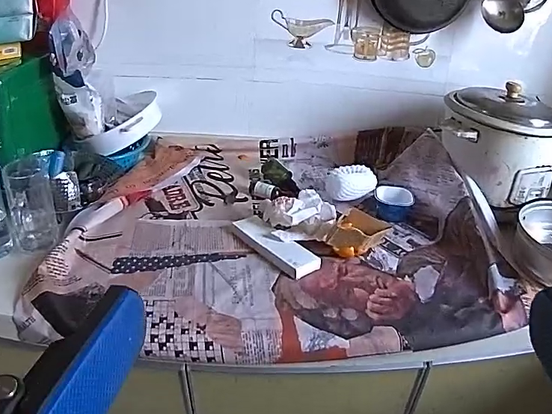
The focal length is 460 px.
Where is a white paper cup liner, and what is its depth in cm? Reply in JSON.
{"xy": [348, 183], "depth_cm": 78.6}
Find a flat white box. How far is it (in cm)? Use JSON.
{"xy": [276, 248], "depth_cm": 65.9}
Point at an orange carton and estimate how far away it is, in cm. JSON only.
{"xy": [355, 233], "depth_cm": 66.5}
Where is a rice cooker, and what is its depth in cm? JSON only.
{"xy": [503, 143], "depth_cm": 75.8}
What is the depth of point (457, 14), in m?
0.91
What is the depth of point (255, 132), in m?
0.99
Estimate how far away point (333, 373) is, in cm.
56.9
